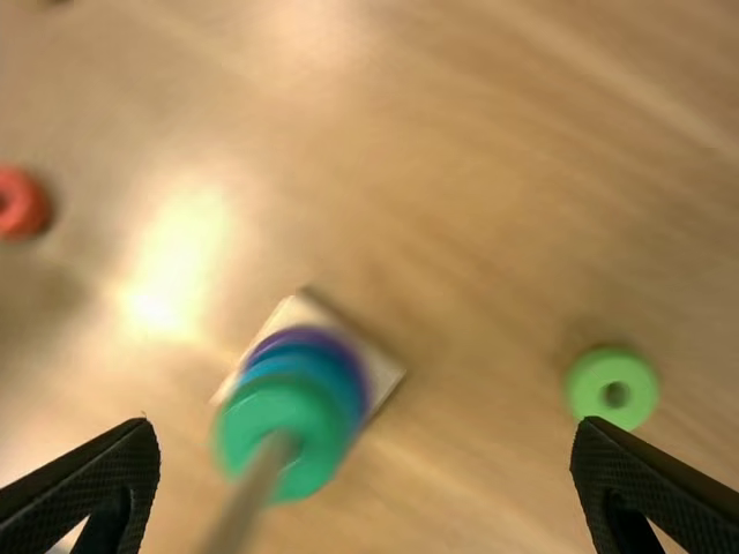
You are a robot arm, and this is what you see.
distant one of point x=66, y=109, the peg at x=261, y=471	Point x=66, y=109.
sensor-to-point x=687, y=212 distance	27.3 centimeters.
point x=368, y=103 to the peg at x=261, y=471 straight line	21.2 centimeters.
